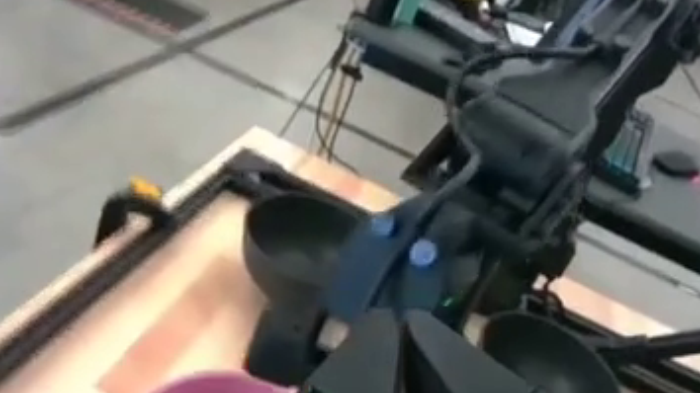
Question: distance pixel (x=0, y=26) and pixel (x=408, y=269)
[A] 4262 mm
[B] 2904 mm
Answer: B

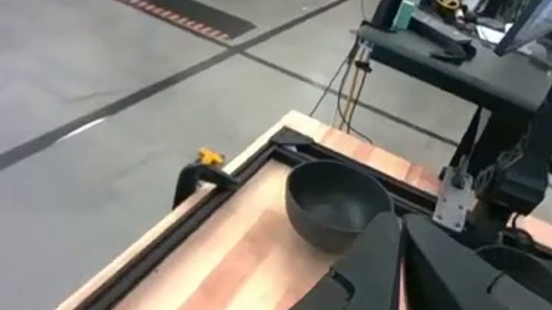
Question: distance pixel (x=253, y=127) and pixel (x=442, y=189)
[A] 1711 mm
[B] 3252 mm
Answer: A

